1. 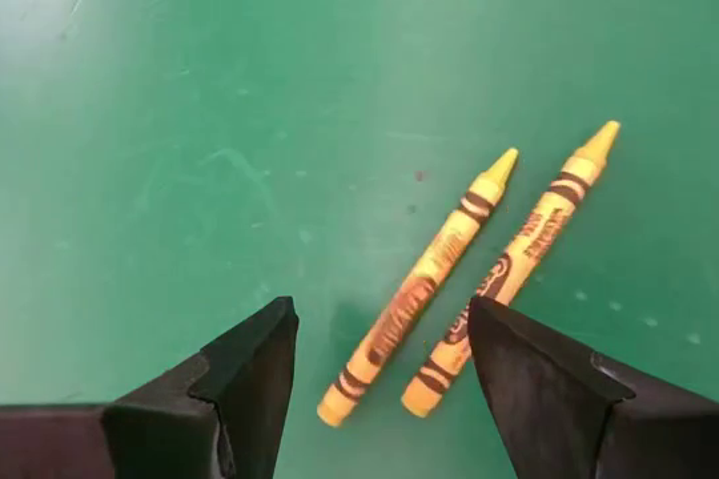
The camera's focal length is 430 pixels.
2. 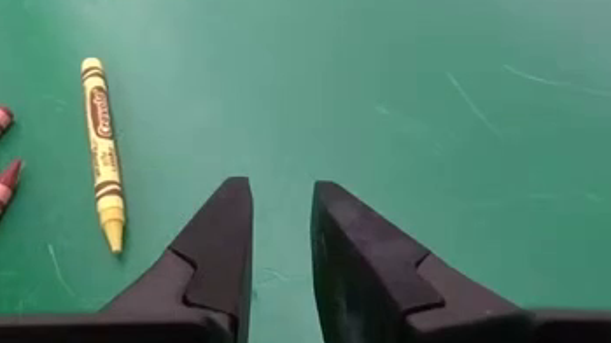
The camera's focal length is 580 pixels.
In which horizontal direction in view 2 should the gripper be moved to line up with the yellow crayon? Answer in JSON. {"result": "left"}
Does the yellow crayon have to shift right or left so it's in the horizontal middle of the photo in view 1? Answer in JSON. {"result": "left"}
